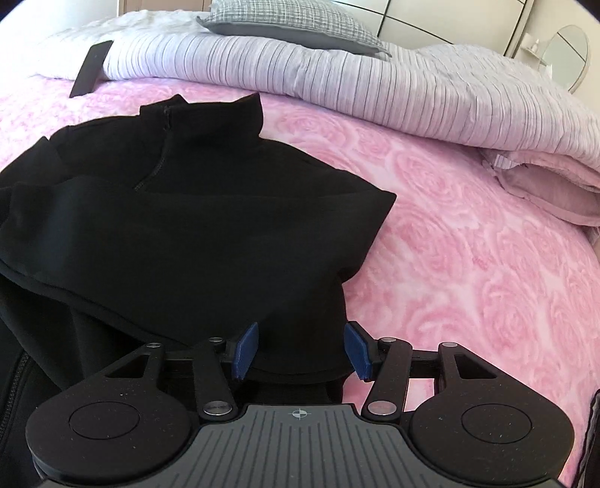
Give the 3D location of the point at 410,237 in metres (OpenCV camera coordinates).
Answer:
(0.125, -0.021, 0.284)

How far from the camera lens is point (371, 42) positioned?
1.479 feet

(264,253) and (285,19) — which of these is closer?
(264,253)

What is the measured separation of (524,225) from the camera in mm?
380

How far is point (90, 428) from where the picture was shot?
0.122 feet

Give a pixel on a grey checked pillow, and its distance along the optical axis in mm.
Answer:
(293, 22), 408 mm

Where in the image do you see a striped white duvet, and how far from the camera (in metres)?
(375, 82), 0.400 metres

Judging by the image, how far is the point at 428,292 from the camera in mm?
241

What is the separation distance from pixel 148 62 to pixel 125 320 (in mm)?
582

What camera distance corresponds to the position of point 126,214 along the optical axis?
16.5 centimetres

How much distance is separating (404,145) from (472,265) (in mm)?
257

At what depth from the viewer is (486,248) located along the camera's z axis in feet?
1.004

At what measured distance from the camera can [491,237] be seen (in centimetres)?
32.6

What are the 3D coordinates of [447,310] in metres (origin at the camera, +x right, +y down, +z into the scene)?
(0.143, 0.051, 0.232)

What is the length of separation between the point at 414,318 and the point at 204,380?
20.1cm

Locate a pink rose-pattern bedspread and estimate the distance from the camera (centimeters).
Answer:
(468, 240), 30.7 centimeters

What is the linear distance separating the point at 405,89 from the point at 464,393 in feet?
1.629

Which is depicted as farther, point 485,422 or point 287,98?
point 287,98

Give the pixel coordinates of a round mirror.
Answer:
(572,56)

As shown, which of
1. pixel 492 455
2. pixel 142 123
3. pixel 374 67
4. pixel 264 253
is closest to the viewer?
pixel 492 455

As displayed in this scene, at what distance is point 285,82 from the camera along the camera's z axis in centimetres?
43.0
